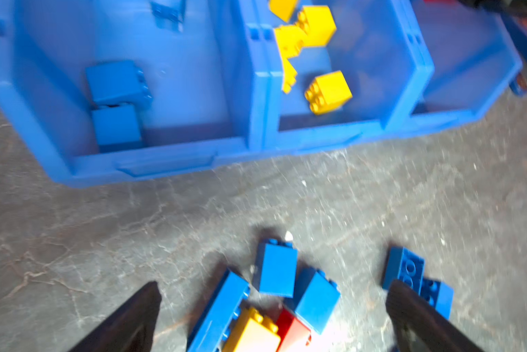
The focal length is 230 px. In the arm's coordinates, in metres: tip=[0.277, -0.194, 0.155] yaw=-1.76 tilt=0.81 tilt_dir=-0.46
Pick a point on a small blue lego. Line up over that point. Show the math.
Small blue lego: at (274, 277)
Where the gripper would land: (230, 263)
Error right in the picture: about 0.037 m
Error up in the picture: about -0.010 m
Picture right, in the arm's axes = (cos(yaw), sin(yaw)) = (cos(-1.76), sin(-1.76)) = (-0.188, -0.982)
Picture up, in the arm's axes = (-sin(yaw), cos(yaw)) = (0.982, -0.188)
Move = error right * picture right + error up * picture up = 0.037 * (-0.188, -0.982) + (-0.010) * (0.982, -0.188) = (-0.017, -0.034) m
Target = tip + move = (0.277, -0.194) + (-0.017, -0.034) = (0.260, -0.228) m
Distance to move = sqrt((-0.017)^2 + (-0.034)^2) = 0.038 m
Already lined up (within 0.02 m)? 0.038 >= 0.02, so no
